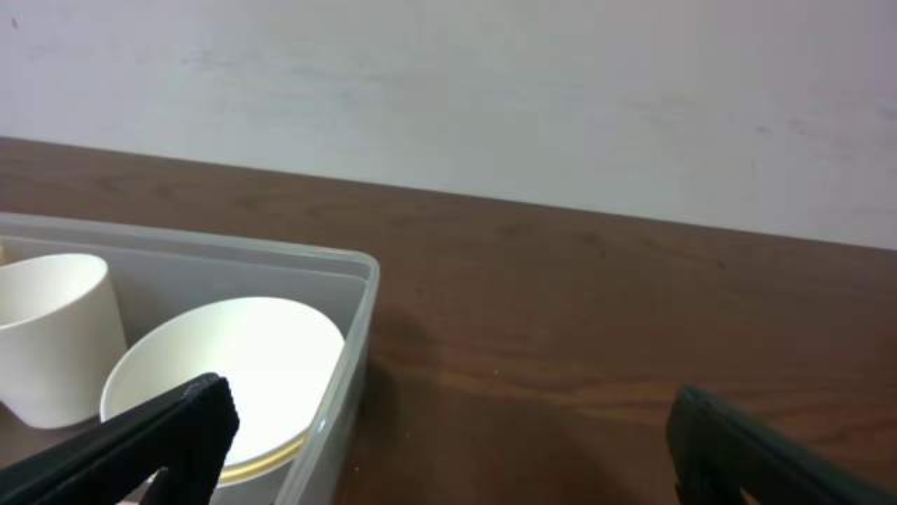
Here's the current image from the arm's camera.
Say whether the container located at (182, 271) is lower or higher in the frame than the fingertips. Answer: higher
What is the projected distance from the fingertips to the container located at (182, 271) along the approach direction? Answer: approx. 19.1 cm
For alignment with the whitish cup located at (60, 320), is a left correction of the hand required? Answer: yes
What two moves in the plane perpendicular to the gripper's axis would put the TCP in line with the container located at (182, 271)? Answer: left by 17.3 cm, then down by 6.4 cm
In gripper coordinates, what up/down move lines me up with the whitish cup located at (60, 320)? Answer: down by 5.9 cm
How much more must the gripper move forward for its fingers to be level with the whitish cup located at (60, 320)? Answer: approx. 12.4 cm
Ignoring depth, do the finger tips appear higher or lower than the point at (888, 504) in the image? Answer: higher
